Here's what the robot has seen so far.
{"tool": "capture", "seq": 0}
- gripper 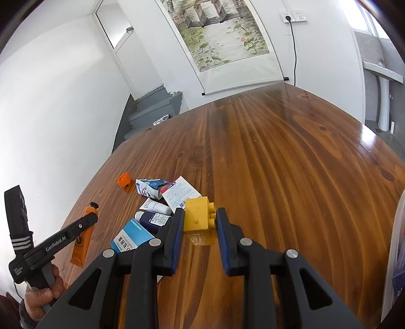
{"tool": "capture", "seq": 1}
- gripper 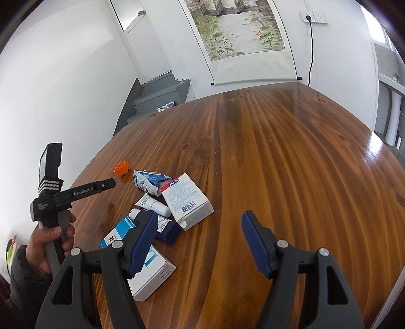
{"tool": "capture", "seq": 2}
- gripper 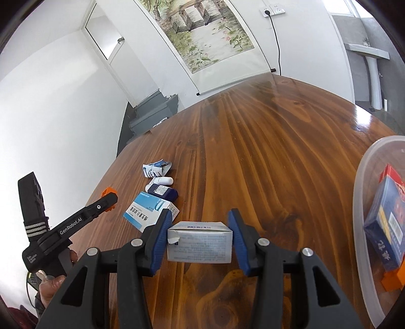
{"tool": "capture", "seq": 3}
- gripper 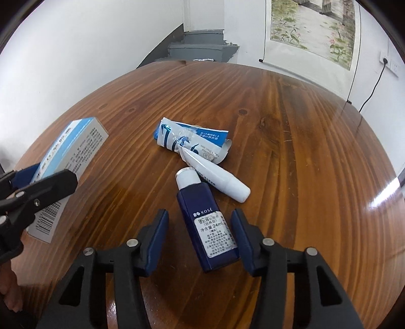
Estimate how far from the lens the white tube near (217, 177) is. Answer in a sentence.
From where the picture was taken, the white tube near (217, 177) is about 5.3 inches away.
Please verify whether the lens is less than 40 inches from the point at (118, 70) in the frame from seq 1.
nope
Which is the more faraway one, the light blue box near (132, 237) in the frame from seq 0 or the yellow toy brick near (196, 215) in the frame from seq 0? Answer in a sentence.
Ranking the light blue box near (132, 237) in the frame from seq 0 and the yellow toy brick near (196, 215) in the frame from seq 0 by depth, the farther comes out as the light blue box.
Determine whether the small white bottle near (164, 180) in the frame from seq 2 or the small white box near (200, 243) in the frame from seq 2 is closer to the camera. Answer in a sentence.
The small white bottle near (164, 180) in the frame from seq 2 and the small white box near (200, 243) in the frame from seq 2 differ in depth, and the closer of them is the small white box.
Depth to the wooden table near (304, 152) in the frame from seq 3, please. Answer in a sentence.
From the look of it, the wooden table near (304, 152) in the frame from seq 3 is 7.0 inches from the camera.
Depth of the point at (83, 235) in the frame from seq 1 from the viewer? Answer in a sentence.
From where the picture was taken, the point at (83, 235) in the frame from seq 1 is about 9.7 inches away.
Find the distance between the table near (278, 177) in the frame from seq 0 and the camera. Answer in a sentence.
The distance from the camera to the table near (278, 177) in the frame from seq 0 is 8.3 inches.
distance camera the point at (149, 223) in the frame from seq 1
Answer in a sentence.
The depth of the point at (149, 223) in the frame from seq 1 is 3.7 inches.
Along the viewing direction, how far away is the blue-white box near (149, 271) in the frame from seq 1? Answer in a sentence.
The blue-white box near (149, 271) in the frame from seq 1 appears at a camera distance of 5.3 inches.
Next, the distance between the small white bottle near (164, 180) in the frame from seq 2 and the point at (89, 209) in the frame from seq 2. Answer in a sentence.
The small white bottle near (164, 180) in the frame from seq 2 and the point at (89, 209) in the frame from seq 2 sit about 6.5 inches from each other.
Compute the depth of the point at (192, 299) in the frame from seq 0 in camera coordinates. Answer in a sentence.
The point at (192, 299) in the frame from seq 0 sits 5.1 inches from the camera.
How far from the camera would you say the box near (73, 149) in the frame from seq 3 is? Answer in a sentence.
The box near (73, 149) in the frame from seq 3 lies at roughly 3.5 inches from the camera.
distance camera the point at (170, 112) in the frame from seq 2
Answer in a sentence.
Along the camera's viewing axis, the point at (170, 112) in the frame from seq 2 is 59.7 inches out.
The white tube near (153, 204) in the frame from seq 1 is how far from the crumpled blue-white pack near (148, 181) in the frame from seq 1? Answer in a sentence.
From the crumpled blue-white pack near (148, 181) in the frame from seq 1 to the white tube near (153, 204) in the frame from seq 1 it is 1.8 inches.
